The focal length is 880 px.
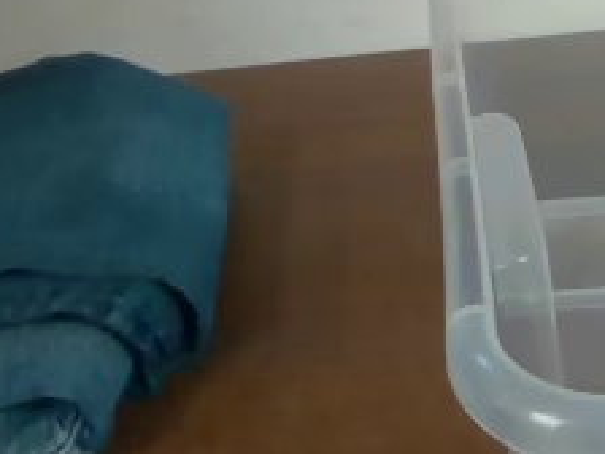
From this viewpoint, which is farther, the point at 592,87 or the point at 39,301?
the point at 592,87

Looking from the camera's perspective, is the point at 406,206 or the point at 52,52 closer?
the point at 406,206

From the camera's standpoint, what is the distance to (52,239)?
14.72 inches

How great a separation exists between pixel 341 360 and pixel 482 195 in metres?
0.140

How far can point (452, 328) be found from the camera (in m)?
0.196

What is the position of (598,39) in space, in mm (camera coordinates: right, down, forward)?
(130, -82, 373)

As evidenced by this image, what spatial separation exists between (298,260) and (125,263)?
0.098 m

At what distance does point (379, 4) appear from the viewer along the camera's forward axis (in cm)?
59.9

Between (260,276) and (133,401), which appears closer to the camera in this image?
(133,401)

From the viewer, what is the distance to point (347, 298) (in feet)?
1.297

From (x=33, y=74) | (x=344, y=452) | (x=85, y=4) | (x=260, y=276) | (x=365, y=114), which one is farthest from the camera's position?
(x=85, y=4)

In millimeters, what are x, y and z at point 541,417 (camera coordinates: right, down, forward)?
(49, 38, 177)

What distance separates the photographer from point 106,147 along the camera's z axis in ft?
1.374

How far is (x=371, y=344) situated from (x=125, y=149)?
148 millimetres

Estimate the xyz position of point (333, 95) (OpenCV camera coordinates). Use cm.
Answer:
(2.1, -8.5, 56.8)

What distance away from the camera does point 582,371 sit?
32.9 cm

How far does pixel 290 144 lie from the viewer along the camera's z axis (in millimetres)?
524

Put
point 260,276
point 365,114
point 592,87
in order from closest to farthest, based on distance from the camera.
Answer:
point 592,87 → point 260,276 → point 365,114

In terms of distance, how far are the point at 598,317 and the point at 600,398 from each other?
0.613 ft

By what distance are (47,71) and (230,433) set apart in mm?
237

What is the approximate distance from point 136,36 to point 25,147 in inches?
8.68

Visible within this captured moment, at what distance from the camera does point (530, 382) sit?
0.590ft

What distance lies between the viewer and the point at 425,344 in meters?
0.362
